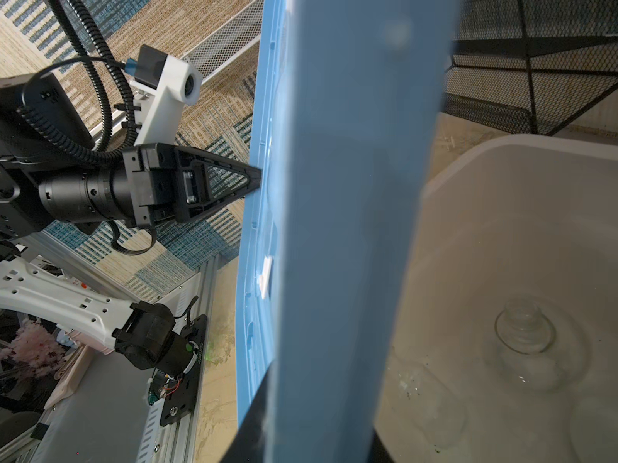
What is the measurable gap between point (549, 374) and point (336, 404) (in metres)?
0.294

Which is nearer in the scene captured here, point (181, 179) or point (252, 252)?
point (181, 179)

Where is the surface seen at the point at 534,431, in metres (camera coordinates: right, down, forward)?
(0.188, 0.157, 0.221)

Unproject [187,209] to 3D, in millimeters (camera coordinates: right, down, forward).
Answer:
(-109, -19, 235)

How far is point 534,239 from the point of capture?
10.14 inches

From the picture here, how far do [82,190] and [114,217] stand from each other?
3.2 cm

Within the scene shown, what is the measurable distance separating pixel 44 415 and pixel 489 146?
1.118 meters

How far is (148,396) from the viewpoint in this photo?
20.28 inches

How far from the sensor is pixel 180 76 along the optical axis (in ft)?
0.762

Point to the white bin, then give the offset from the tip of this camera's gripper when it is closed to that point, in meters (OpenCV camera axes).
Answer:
(542, 180), offset (0.195, -0.089, 0.122)

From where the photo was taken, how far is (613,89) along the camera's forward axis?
0.302 meters

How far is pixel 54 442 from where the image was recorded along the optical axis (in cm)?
59.0

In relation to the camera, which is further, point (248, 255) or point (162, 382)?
point (162, 382)

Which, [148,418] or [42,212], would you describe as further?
[148,418]

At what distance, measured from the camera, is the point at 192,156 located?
0.234 metres

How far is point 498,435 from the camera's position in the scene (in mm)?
232

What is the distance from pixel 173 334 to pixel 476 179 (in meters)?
0.536

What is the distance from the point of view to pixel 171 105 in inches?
9.56

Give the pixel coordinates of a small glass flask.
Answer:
(524, 333)
